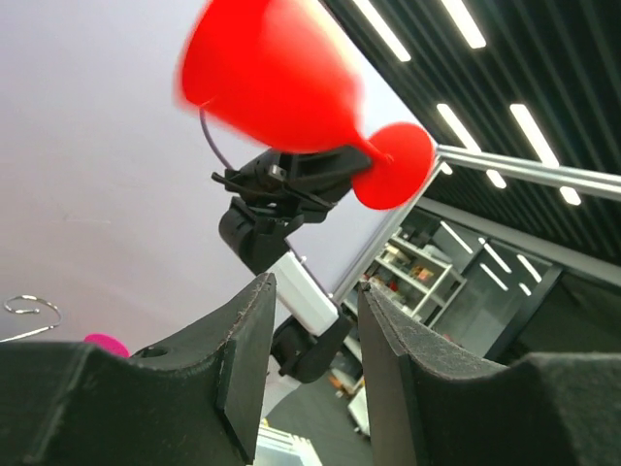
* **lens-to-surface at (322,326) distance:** 0.59 m.
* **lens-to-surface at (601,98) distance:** 2.07 m.
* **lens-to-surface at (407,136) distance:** 0.30 m.
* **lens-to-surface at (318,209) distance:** 0.50 m.
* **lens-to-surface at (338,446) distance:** 3.27 m.
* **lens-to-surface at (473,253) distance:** 4.67 m.
